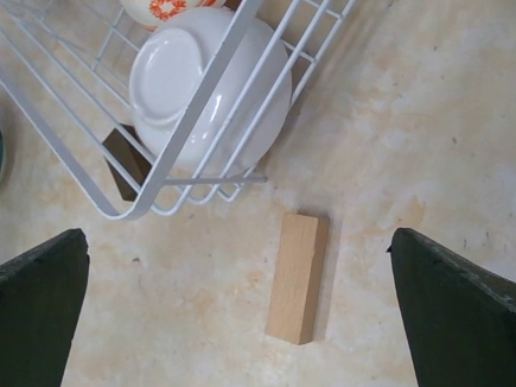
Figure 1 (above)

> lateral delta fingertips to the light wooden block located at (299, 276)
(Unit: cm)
3.2 to the right
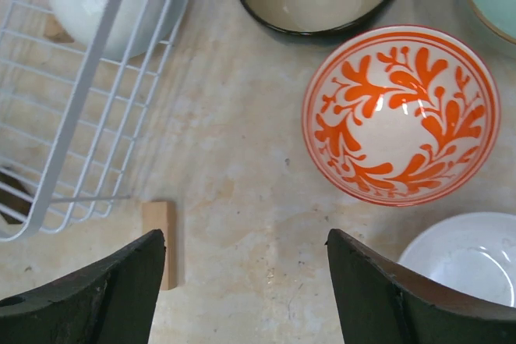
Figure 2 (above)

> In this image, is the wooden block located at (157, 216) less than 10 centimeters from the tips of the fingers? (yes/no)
No.
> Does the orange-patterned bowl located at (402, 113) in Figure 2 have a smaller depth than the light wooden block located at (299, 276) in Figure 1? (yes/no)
Yes.
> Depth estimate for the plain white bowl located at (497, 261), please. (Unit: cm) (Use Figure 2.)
22.8
